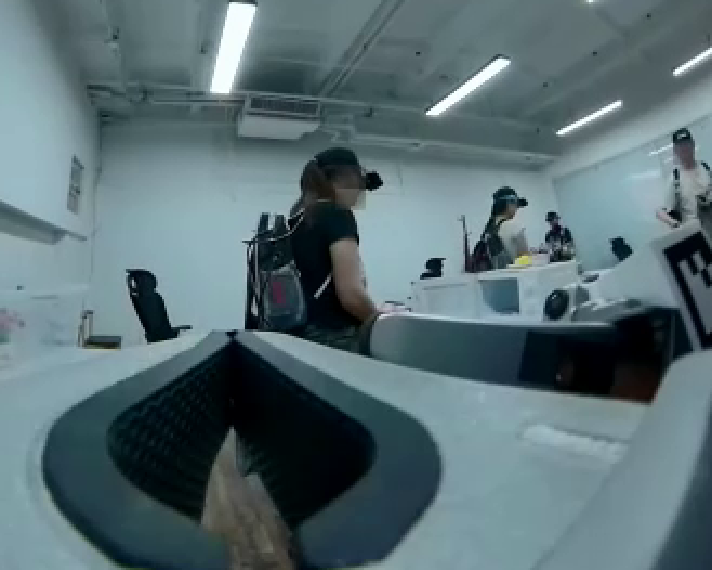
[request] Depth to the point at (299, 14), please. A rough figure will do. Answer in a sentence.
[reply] The camera sees the point at (299, 14) at a depth of 2.4 meters.
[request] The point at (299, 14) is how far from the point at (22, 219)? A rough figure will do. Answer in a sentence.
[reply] Taking depth into account, the point at (22, 219) and the point at (299, 14) are 3.1 meters apart.
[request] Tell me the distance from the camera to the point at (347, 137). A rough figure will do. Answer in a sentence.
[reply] The scene depth at the point at (347, 137) is 4.1 meters.
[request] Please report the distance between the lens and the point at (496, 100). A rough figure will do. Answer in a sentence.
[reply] From the viewpoint of this photo, the point at (496, 100) is 5.5 meters away.
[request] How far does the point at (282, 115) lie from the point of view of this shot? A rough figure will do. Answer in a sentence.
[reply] The camera is separated from the point at (282, 115) by 3.4 meters.
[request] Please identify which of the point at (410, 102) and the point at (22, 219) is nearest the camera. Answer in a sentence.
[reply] Depth-wise, of the point at (410, 102) and the point at (22, 219), the nearer is the point at (22, 219).
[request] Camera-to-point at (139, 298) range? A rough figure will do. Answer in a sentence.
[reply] The estimated depth of the point at (139, 298) from the camera is 1.9 meters.
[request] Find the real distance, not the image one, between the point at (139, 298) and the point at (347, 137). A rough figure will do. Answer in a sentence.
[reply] The 3D distance between the point at (139, 298) and the point at (347, 137) comes to 3.3 meters.
